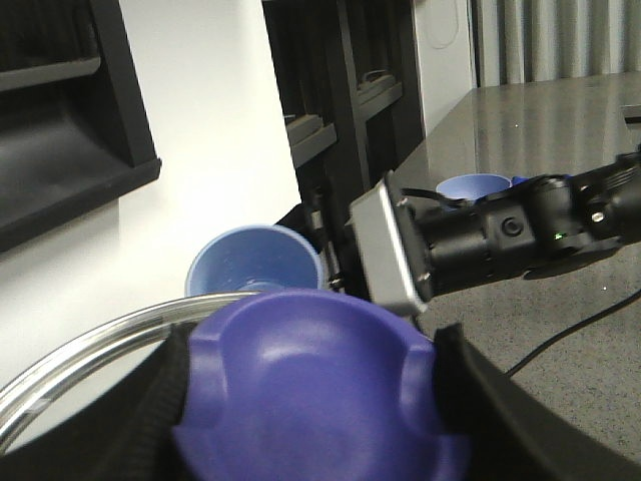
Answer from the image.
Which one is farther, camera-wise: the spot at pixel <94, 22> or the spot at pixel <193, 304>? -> the spot at pixel <94, 22>
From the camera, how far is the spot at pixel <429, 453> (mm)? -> approx. 100 millimetres
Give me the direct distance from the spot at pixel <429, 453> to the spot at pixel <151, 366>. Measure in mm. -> approx. 57 millimetres
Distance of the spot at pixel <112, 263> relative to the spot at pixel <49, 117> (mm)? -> approx. 176 millimetres
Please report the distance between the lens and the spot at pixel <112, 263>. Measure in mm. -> approx. 573 millimetres
